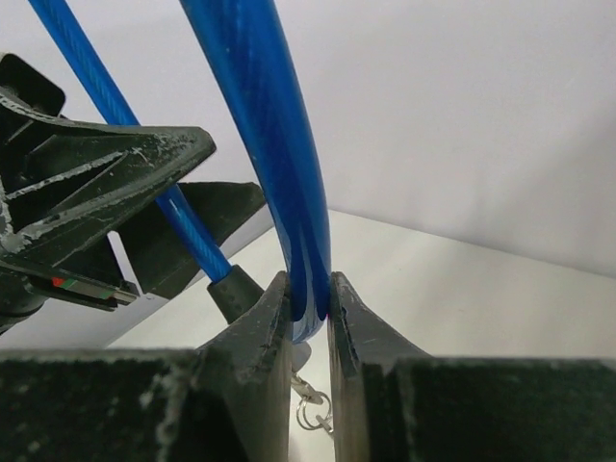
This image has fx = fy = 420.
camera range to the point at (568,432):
3.0cm.
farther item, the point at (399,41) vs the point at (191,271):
The point at (399,41).
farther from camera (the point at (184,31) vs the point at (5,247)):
The point at (184,31).
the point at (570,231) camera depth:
65.1cm.
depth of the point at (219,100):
83.8cm.
